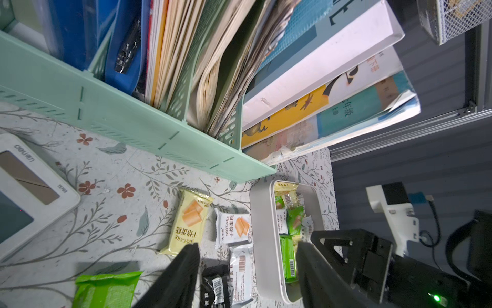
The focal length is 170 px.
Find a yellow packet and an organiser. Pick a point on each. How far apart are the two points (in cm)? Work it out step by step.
Yellow packet: at (188, 225), depth ≈ 22.9 cm
Organiser: at (47, 87), depth ≈ 14.0 cm
Gap across the image ≈ 16.5 cm
Depth gap = 22.9 - 14.0 = 8.9 cm
Distance = √(gap across the image² + depth gap²) = √(16.5² + 8.9²) = 18.7 cm
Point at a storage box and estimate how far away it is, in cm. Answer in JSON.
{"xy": [274, 289], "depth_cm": 27.3}
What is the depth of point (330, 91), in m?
0.218
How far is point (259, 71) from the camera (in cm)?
26.9
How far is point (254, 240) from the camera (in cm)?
31.6
